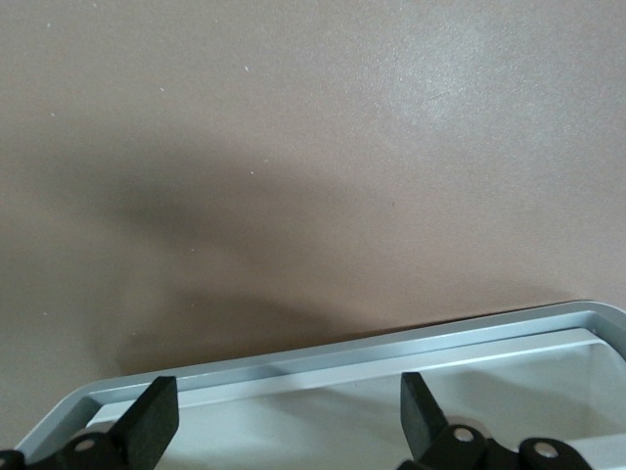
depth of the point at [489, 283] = 19 centimeters
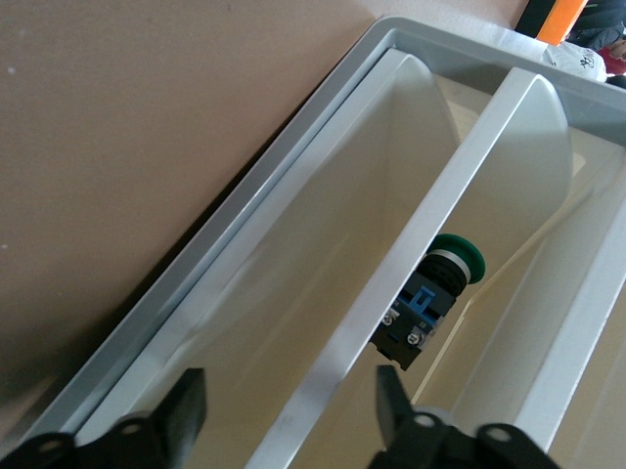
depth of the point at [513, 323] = 20 centimeters
